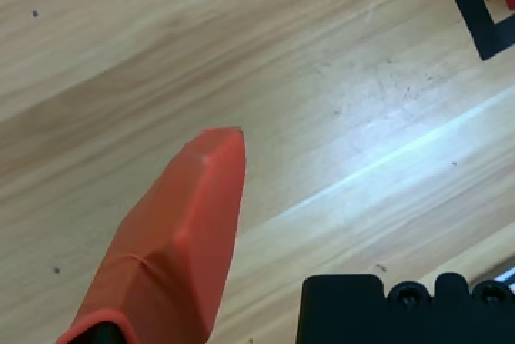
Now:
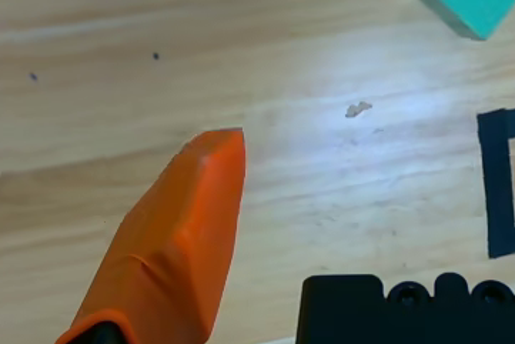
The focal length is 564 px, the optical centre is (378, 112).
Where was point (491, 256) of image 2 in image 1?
[483, 58]
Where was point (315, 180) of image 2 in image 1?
[301, 33]
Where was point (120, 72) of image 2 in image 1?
out of view
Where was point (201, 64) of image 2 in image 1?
out of view
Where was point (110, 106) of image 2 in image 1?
[105, 19]
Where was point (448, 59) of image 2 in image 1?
out of view
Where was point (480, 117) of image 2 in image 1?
out of view
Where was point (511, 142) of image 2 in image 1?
out of view
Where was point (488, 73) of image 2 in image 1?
out of view
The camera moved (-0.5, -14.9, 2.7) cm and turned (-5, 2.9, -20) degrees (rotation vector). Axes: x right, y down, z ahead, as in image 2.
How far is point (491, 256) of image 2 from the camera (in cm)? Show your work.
Match in image 1: (483, 58)
Lens distortion: small
Without the rotation = (483, 58) rotated by (5, -2.9, 20) degrees = (476, 44)
Parallax in y = 44 - 256 = -212 px
Pixels from centre = 44 - 112 = -68 px
Depth = (focal length * move down - pixels from centre * move ahead) / parallax = (564 * (-14.9) - (-68) * 2.7) / (-212) = (-8403.6 - (-183.6)) / (-212) = -8220 / (-212) = 38.8 cm
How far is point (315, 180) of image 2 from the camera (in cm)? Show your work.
Match in image 1: (301, 33)
Lens distortion: small
Without the rotation = (301, 33) rotated by (5, -2.9, 20) degrees = (312, -45)
Parallax in y = -45 - 180 = -225 px
Pixels from centre = -45 - 112 = -157 px
Depth = (focal length * move down - pixels from centre * move ahead) / parallax = (564 * (-14.9) - (-157) * 2.7) / (-225) = (-8403.6 - (-423.9)) / (-225) = -7979.7 / (-225) = 35.5 cm
